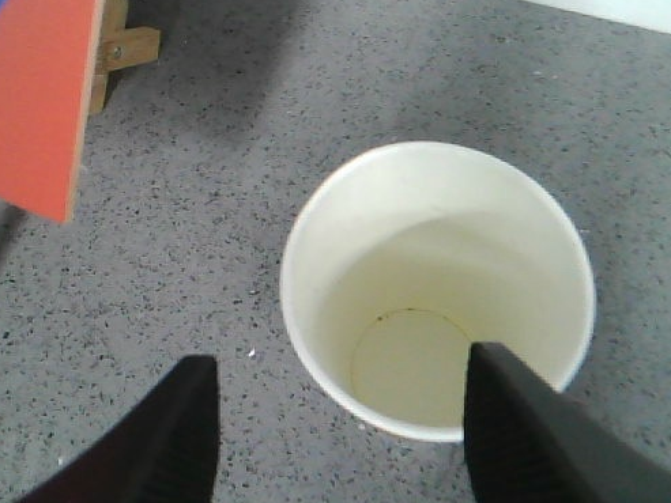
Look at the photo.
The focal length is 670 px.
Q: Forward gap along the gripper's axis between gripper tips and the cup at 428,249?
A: Depth-wise, along the approach, the cup at 428,249 lies in front of the fingers by 14.3 cm.
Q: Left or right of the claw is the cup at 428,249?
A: Relative to my fingers, the cup at 428,249 is on my right.
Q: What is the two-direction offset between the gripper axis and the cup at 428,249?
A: Aligning the claw with the cup at 428,249 in the tool frame takes 3.8 cm right and 3.7 cm down.
